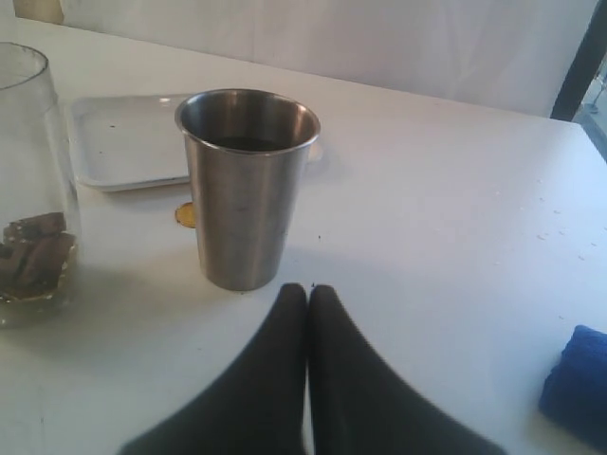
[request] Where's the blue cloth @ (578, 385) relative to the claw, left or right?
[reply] right
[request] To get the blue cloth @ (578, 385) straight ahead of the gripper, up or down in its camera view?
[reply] down
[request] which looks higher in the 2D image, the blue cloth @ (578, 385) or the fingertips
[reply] the fingertips
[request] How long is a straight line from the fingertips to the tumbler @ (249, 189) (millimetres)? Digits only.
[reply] 157
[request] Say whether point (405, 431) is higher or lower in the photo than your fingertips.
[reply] lower
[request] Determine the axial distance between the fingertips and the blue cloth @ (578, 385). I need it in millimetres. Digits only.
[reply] 119
